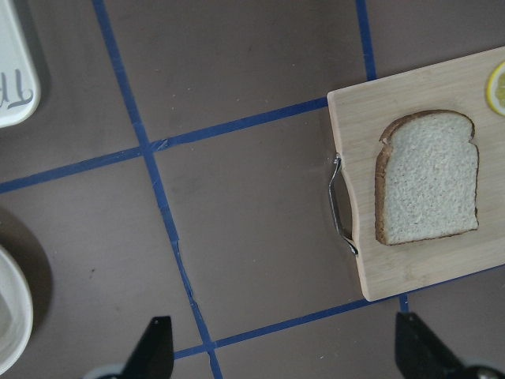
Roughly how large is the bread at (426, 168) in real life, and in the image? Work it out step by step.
Real size ≈ 13.4 cm
Endpoints: (426, 110), (426, 238)
Size in pixels = 238 - 110 = 128 px
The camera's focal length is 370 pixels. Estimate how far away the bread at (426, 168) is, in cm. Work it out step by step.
Distance from the camera = focal length × real size / size in pixels = 370 × 13.4 / 128 = 38.7 cm
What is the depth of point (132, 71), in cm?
34.5
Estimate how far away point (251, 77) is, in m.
0.357
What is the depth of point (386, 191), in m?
0.377
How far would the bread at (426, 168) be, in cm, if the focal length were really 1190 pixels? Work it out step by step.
Distance from the camera = focal length × real size / size in pixels = 1190 × 13.4 / 128 = 124.6 cm
